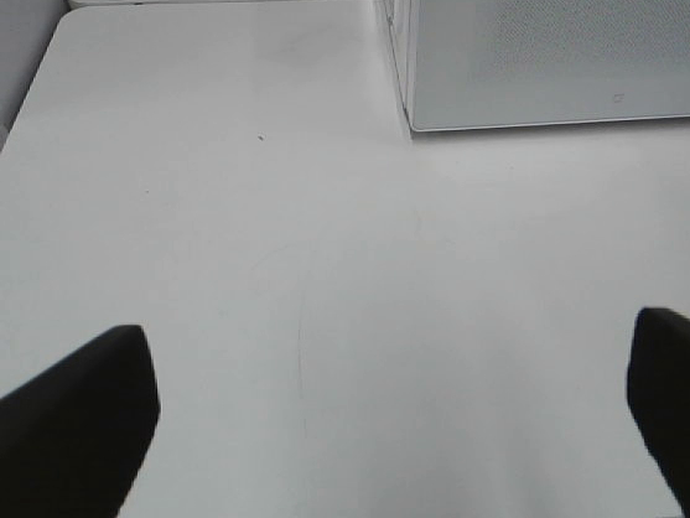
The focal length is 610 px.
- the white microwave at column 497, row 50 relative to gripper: Right: 8 cm; up: 4 cm; forward: 39 cm
